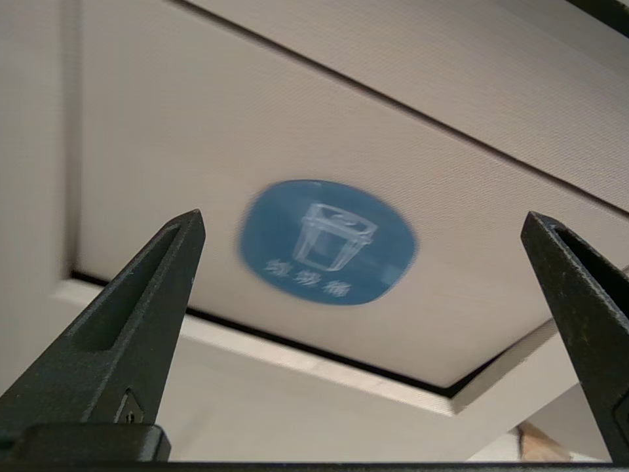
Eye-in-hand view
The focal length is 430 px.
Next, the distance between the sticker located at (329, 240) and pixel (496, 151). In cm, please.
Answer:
around 9.2 centimeters
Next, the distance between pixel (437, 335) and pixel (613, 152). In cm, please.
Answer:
around 14.6 centimeters
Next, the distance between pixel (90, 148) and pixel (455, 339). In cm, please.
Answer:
around 23.6 centimeters
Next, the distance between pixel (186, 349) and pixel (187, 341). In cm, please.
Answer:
around 0.9 centimeters
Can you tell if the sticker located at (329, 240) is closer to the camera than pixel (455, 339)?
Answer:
yes
